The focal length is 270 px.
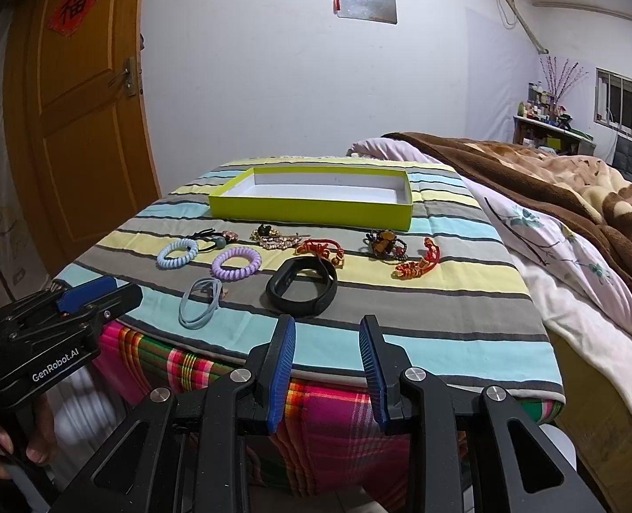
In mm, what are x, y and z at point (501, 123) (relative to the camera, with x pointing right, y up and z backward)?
(1567, 1143, -1709)

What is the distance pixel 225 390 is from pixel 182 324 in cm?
15.5

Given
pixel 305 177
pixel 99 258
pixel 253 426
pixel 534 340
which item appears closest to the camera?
pixel 253 426

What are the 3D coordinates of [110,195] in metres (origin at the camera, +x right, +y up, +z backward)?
(-0.986, 0.291, -1.001)

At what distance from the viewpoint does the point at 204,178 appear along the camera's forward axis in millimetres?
571

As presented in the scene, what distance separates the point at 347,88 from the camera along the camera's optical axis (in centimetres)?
134.3

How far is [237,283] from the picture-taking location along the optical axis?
24.8 cm

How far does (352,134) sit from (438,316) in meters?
1.524

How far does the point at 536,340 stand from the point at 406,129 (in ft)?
5.620

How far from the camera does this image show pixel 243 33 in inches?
40.96

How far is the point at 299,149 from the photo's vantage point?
1.471 m

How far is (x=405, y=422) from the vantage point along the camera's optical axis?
0.211 ft

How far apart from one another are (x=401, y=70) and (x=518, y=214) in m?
1.403

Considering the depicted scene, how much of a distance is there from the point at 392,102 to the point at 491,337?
1.669 m

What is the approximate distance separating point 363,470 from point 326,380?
89 millimetres

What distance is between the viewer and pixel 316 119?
1403 millimetres

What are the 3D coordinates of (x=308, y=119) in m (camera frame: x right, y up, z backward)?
(-0.046, 0.771, -1.394)

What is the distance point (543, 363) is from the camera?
0.139 m

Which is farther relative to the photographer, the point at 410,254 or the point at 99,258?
the point at 99,258

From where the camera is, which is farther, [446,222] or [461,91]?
[461,91]

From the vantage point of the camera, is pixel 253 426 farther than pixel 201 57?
No

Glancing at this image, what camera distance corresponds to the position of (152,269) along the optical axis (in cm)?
27.5

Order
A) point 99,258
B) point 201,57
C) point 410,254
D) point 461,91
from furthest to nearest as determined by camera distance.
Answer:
point 461,91, point 201,57, point 99,258, point 410,254
